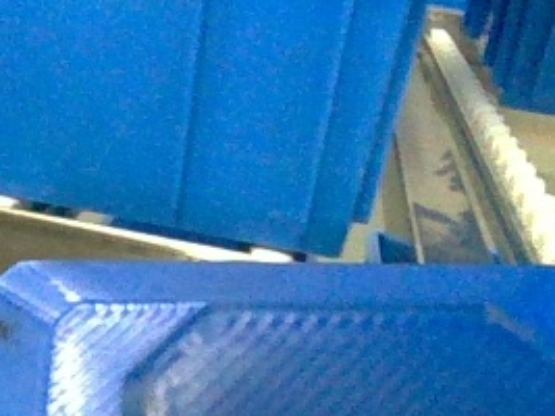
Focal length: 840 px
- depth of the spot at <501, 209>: 61cm
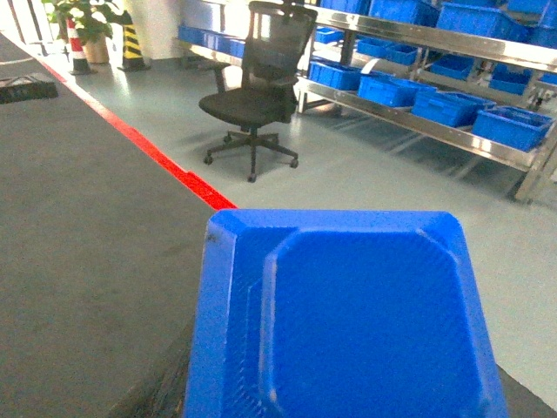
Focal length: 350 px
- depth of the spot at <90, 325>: 40cm
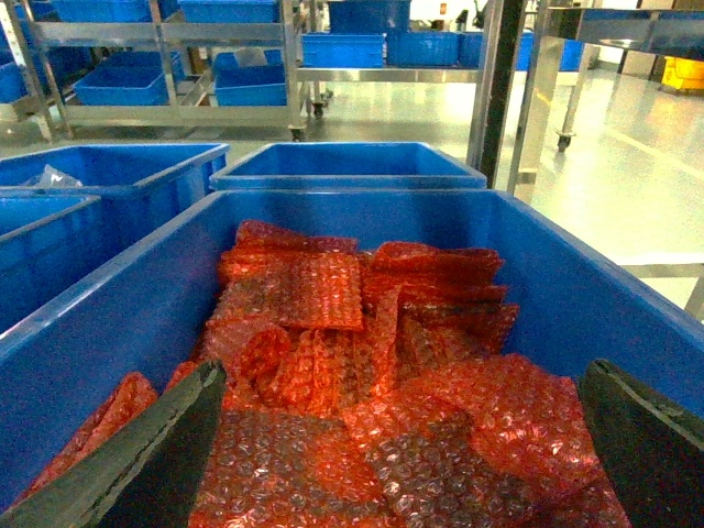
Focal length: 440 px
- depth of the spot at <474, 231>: 54cm
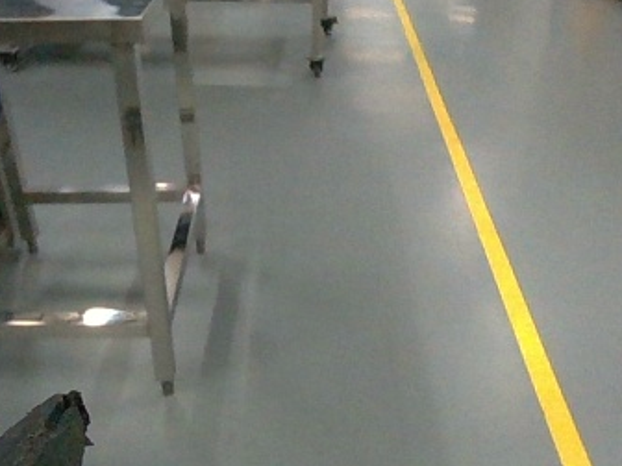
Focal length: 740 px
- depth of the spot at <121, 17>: 115cm
